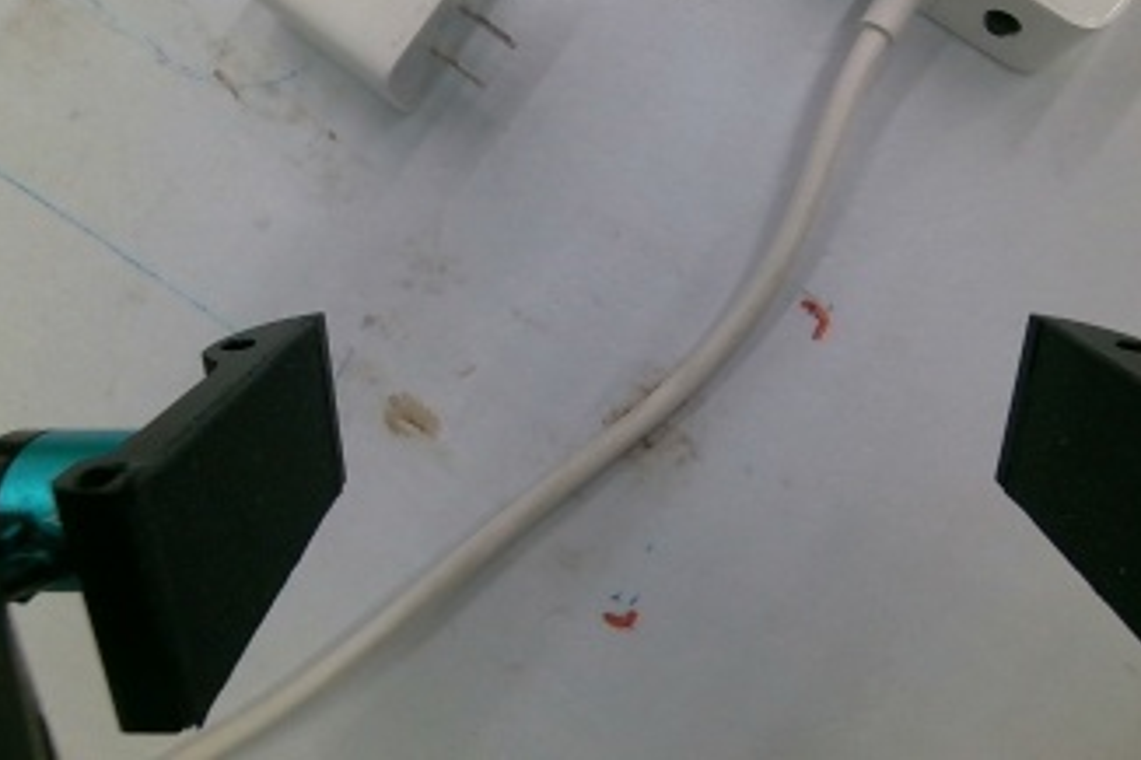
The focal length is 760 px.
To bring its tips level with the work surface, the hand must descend nine centimetres.
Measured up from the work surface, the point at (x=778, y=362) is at zero centimetres.
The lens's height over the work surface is twenty-one centimetres.
